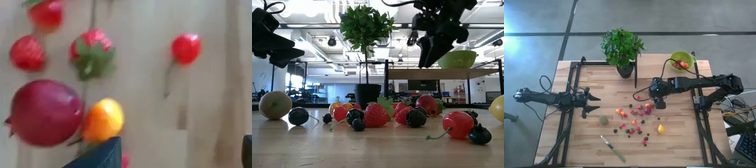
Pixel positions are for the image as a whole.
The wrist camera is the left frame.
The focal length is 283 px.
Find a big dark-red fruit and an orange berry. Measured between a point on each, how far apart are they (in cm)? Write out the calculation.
Big dark-red fruit: pixel (45, 111), depth ~ 18.0 cm
Orange berry: pixel (102, 118), depth ~ 19.9 cm
Difference in the image plane ~ 3.3 cm
Depth difference = 19.9 - 18.0 = 1.9 cm
Total distance = sqrt(difference in the image plane**2 + depth difference**2) = sqrt(3.3**2 + 1.9**2) = 3.8 cm
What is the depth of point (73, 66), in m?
0.218
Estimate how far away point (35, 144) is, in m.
0.191
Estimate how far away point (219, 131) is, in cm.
24.5
